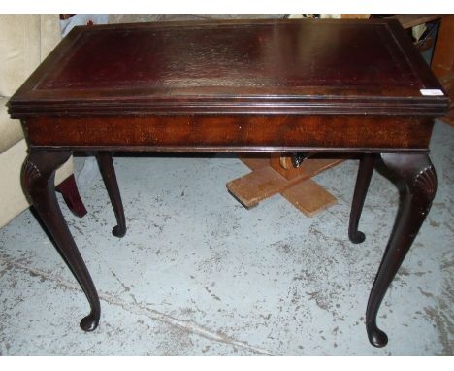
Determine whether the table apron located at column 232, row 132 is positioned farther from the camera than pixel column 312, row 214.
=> no
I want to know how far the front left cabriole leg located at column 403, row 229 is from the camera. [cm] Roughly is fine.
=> 144 cm
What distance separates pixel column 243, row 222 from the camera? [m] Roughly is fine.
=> 2.15 m
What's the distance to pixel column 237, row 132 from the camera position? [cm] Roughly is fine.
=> 137 cm
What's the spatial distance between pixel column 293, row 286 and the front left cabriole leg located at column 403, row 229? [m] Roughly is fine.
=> 0.53 m
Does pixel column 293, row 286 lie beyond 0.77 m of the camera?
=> yes
